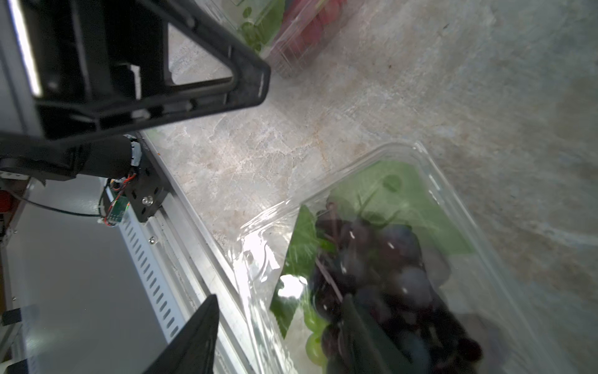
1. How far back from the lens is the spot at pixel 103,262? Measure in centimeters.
35.2
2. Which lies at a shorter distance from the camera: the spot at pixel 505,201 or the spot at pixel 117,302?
spot at pixel 505,201
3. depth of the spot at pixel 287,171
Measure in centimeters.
22.6
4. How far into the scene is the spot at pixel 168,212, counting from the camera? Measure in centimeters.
29.8
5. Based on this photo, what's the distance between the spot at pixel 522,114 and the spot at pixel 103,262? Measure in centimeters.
54.7
